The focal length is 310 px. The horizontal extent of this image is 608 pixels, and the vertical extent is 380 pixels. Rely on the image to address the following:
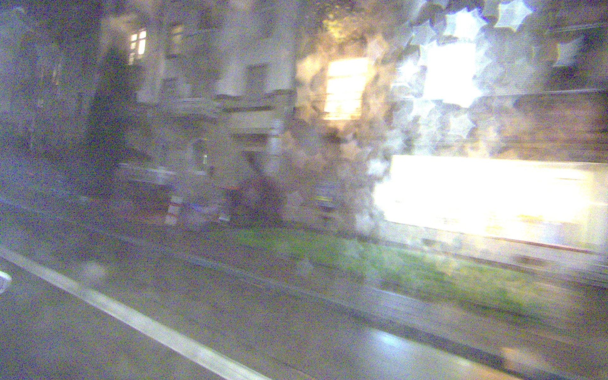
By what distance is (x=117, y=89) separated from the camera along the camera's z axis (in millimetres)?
12992

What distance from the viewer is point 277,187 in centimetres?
1358

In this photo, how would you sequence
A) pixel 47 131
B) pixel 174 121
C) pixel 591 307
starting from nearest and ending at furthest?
pixel 591 307
pixel 174 121
pixel 47 131

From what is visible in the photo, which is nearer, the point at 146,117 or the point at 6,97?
the point at 146,117

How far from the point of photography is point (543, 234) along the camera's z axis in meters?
11.5

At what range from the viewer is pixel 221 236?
812 centimetres

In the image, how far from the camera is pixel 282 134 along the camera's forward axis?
46.9 feet

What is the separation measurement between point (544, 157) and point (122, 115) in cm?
1550

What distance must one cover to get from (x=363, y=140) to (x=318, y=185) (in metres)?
2.60

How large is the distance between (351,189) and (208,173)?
27.0 ft

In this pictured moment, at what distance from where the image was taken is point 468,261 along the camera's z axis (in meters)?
8.16

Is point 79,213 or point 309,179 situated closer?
point 79,213

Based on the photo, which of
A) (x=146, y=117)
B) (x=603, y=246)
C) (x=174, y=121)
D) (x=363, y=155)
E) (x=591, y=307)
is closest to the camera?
(x=591, y=307)

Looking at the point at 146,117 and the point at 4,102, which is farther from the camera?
the point at 4,102

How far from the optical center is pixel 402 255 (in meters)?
8.03

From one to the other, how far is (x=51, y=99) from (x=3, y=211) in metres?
26.5

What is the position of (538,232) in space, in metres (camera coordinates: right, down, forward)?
(8.66, 1.21, 11.63)

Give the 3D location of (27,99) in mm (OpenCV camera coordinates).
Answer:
(-28656, -9775, 32212)

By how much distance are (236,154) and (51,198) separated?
801 cm

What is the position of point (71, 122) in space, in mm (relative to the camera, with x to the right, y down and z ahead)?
(-20172, -6351, 26967)

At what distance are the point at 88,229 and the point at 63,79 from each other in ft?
87.9

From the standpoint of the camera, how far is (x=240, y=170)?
55.7 ft

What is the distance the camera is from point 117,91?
12942mm
